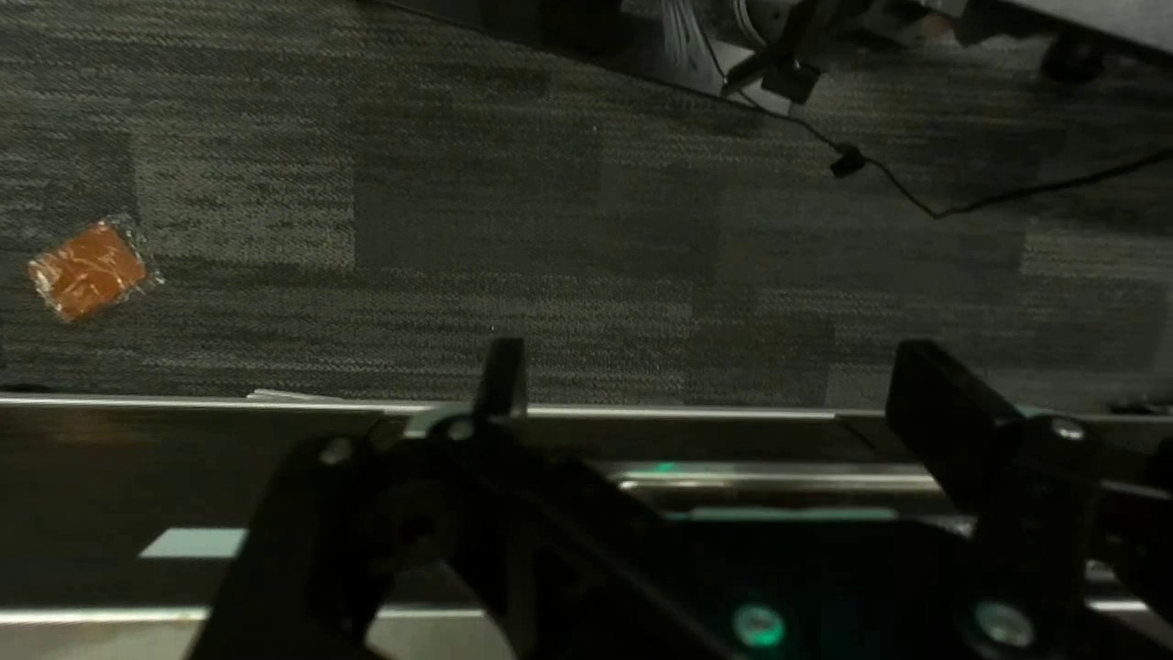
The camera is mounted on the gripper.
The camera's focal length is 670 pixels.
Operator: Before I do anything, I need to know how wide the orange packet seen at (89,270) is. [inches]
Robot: Just about 4.0 in.
